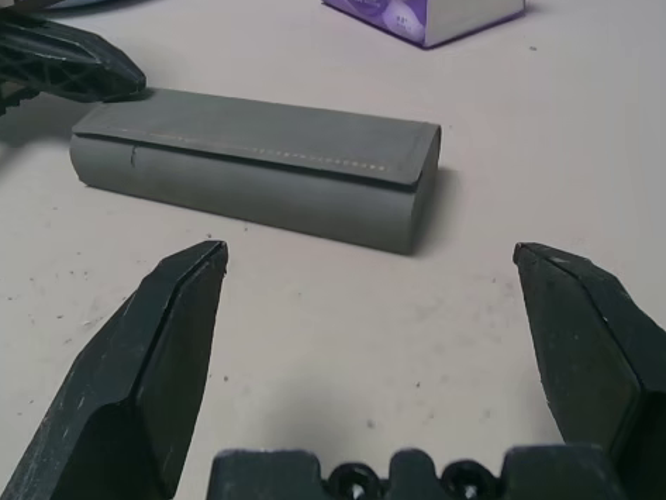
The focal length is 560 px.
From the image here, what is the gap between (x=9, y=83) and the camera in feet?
0.834

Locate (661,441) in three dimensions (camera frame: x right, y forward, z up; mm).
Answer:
(46, 81, -27)

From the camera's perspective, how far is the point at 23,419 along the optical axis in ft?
0.519

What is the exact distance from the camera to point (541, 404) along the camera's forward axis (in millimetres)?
162

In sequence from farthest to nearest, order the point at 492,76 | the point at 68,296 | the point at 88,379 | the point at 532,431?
the point at 492,76
the point at 68,296
the point at 532,431
the point at 88,379

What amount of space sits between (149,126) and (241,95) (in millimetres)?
88

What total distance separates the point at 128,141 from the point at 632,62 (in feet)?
0.944

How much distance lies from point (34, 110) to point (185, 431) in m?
0.265

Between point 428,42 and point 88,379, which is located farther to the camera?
point 428,42

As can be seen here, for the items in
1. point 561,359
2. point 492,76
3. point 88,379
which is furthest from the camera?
point 492,76

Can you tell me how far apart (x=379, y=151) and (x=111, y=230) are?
111mm

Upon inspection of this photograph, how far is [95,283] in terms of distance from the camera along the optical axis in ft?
0.650

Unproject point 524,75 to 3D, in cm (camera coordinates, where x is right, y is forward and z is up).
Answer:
(11.0, 31.6, 10.0)

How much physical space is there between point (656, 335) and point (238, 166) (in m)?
0.160

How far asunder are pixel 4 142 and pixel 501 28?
0.312m

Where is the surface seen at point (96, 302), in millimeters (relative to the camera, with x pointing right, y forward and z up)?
(-82, 192, -18)

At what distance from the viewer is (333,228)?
0.212m

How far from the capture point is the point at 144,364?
8.2 centimetres

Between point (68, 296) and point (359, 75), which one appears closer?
point (68, 296)

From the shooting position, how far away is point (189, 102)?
0.797ft

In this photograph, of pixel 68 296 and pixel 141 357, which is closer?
pixel 141 357

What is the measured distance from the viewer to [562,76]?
12.38 inches

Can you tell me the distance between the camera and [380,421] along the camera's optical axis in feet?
0.519
